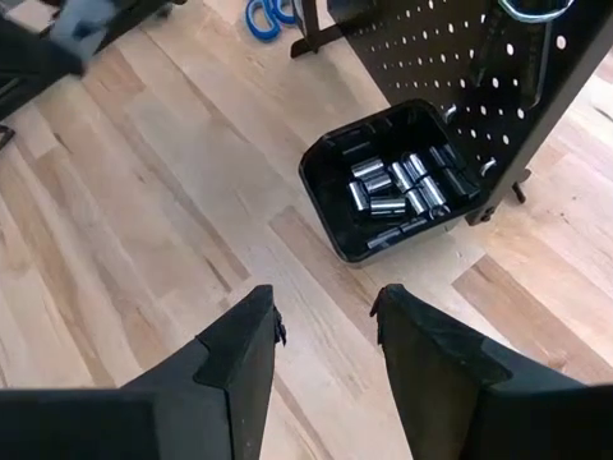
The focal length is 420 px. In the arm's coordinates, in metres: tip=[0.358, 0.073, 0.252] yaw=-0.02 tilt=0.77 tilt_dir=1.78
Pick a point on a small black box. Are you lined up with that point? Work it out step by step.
Small black box: at (393, 180)
Spot straight below the gripper: (371, 368)
Gap right in the picture ~ 0.030 m
Gap up in the picture ~ 0.139 m
Picture right, in the arm's axes = (cos(yaw), sin(yaw)) = (cos(-0.02), sin(-0.02)) = (1.000, -0.020)
Picture up, in the arm's axes = (-sin(yaw), cos(yaw)) = (0.020, 1.000)
Move = gap right * picture right + gap up * picture up = 0.030 * (1.000, -0.020) + 0.139 * (0.020, 1.000) = (0.033, 0.138) m
Goal = tip + move = (0.358, 0.073) + (0.033, 0.138) = (0.391, 0.211) m
Distance to move = sqrt(0.033**2 + 0.138**2) = 0.142 m
Lined up (within 0.02 m)? 0.142 >= 0.02, so no
